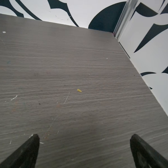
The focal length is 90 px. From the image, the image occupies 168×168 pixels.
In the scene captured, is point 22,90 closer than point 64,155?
No

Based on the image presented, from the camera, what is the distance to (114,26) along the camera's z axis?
0.470m

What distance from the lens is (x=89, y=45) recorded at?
343 mm

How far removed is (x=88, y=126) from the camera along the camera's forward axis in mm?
168

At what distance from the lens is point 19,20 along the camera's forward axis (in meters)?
0.335

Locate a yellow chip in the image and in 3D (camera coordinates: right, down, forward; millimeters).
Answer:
(79, 90), at (-10, 14, 212)

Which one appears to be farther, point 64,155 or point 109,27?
point 109,27

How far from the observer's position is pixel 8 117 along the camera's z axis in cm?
14.9

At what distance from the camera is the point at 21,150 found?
0.211 ft

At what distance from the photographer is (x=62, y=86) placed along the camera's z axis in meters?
0.208

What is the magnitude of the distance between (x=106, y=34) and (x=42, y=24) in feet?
0.873

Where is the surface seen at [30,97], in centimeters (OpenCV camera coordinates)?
(-10.0, 2.3, 17.7)

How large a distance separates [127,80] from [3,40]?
0.356 meters

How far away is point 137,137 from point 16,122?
166mm

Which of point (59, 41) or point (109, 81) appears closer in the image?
point (109, 81)

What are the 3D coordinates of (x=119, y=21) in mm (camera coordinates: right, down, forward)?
(170, -281, 452)

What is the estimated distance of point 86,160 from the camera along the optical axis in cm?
13.8

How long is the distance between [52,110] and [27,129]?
0.144ft
